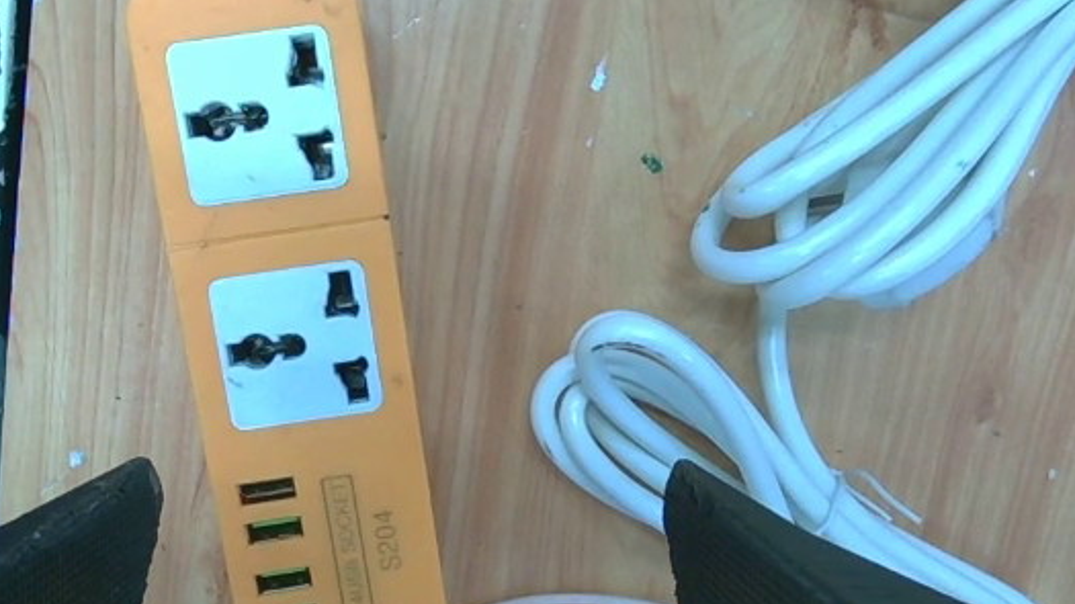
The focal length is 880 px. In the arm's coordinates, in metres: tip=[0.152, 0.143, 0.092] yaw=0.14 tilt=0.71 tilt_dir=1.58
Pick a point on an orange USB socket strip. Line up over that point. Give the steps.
Orange USB socket strip: pixel (244, 31)
Going straight down, the gripper lands at: (392, 415)
Offset right in the picture ≈ -0.030 m
Offset up in the picture ≈ 0.082 m
Picture right, in the arm's axes = (cos(yaw), sin(yaw)) = (cos(0.14), sin(0.14)) = (0.990, 0.140)
Picture up, in the arm's axes = (-sin(yaw), cos(yaw)) = (-0.140, 0.990)
Move = offset right × picture right + offset up × picture up = -0.030 × (0.990, 0.140) + 0.082 × (-0.140, 0.990) = (-0.041, 0.077) m
Target = tip + move = (0.152, 0.143) + (-0.041, 0.077) = (0.111, 0.220) m
Length of the move = √((-0.041)² + 0.077²) = 0.087 m
Lined up before moving (within 0.02 m)? 0.087 ≥ 0.02, so no
